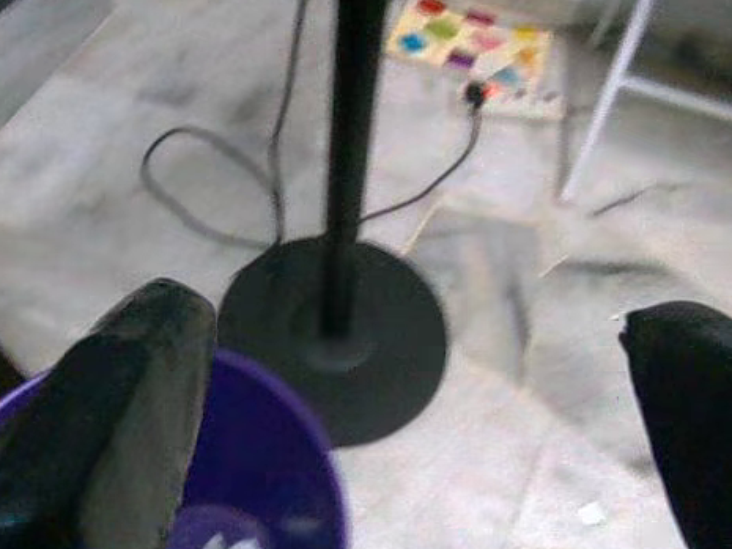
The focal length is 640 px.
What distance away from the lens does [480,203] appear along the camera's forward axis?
94.7 cm

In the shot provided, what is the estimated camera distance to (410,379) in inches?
30.35

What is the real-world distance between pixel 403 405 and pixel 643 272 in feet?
1.353

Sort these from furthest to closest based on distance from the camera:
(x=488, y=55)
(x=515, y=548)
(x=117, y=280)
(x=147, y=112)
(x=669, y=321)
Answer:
(x=488, y=55), (x=147, y=112), (x=117, y=280), (x=515, y=548), (x=669, y=321)

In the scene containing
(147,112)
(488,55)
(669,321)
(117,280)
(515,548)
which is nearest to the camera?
(669,321)

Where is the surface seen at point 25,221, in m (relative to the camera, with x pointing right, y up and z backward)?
(-0.460, 0.072, -0.863)

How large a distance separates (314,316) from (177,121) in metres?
0.398

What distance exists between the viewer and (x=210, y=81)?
102.2 centimetres

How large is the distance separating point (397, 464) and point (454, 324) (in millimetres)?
202

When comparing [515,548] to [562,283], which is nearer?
[515,548]

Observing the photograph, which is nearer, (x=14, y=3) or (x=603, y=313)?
(x=603, y=313)

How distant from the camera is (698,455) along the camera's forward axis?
0.081 m

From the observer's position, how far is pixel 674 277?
0.907 metres

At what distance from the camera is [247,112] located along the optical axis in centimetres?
99.4

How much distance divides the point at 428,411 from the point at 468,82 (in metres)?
0.585

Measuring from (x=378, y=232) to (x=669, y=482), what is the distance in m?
0.820

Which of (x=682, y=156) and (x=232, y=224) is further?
(x=682, y=156)

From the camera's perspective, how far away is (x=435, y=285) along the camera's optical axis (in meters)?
0.865

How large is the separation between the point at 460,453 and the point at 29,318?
560mm

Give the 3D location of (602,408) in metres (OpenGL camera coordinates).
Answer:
(0.295, -0.168, -0.794)

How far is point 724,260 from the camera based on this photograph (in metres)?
0.931

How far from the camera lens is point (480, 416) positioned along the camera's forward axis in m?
0.774

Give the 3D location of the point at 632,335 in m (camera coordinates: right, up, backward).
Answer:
(0.042, -0.010, -0.100)
